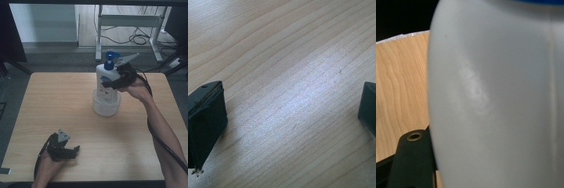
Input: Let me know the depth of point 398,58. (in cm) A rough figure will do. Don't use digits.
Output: Forty-four centimetres
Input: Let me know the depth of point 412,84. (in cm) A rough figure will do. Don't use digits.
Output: Thirty-nine centimetres
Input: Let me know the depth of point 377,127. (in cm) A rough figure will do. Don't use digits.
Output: Thirty-three centimetres
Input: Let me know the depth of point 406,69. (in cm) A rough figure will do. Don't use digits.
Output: Forty-one centimetres
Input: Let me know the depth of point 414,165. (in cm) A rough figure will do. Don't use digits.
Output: Six centimetres
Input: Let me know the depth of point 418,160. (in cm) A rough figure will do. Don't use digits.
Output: Seven centimetres
